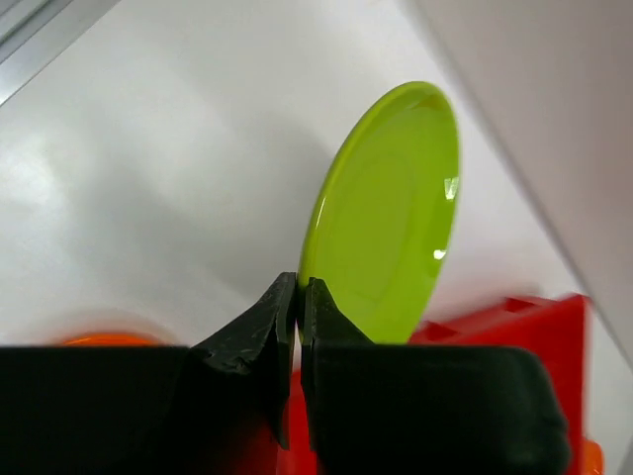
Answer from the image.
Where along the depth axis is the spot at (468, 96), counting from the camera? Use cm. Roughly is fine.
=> 44 cm
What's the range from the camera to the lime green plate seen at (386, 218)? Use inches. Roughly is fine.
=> 8 in
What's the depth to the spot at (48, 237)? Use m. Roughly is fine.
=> 0.27 m
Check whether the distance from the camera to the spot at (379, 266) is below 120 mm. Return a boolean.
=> False
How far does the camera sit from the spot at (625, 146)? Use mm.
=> 396 mm
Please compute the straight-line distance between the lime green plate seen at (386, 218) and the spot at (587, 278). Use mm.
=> 571 mm
